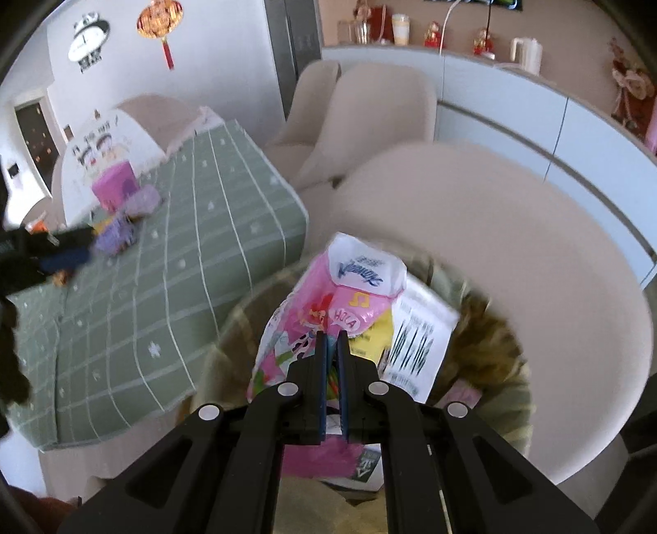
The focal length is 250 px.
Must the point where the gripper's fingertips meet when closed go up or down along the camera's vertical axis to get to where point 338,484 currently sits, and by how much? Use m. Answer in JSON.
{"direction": "down", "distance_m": 0.100}

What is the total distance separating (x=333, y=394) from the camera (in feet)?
0.34

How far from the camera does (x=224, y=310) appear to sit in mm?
240

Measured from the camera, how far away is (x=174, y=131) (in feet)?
1.97

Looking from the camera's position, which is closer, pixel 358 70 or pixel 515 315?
pixel 515 315

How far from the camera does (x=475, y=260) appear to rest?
0.17m

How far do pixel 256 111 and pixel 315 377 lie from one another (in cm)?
239.0

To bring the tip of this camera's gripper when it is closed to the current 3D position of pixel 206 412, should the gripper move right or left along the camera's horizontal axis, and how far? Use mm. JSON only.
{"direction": "left", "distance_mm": 38}

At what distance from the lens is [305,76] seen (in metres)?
0.94

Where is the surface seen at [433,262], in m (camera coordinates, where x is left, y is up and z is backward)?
(-0.082, 0.010, -0.190)

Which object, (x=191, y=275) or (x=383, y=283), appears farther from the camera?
(x=191, y=275)

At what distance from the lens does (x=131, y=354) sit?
0.20 meters

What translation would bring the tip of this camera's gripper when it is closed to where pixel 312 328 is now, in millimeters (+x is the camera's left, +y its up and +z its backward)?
(10, 11, 6)

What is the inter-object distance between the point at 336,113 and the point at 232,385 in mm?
882

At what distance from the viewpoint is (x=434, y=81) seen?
0.61 meters

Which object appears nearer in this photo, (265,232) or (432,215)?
(432,215)

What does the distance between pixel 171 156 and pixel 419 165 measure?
632 mm

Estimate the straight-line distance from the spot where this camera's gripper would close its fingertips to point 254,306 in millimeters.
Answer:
70

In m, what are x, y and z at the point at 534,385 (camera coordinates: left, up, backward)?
(-0.151, -0.081, -0.128)

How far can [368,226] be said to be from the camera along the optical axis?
21.7 centimetres

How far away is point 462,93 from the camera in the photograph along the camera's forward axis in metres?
0.56

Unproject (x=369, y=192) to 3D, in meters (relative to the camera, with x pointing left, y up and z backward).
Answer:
(-0.034, 0.072, -0.210)

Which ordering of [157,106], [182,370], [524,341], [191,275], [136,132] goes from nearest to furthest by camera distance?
[524,341]
[182,370]
[191,275]
[136,132]
[157,106]

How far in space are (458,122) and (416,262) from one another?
745 mm

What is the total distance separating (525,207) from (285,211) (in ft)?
0.83

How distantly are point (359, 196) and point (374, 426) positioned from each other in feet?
0.62

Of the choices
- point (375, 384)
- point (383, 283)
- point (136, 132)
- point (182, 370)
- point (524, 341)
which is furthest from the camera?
point (136, 132)
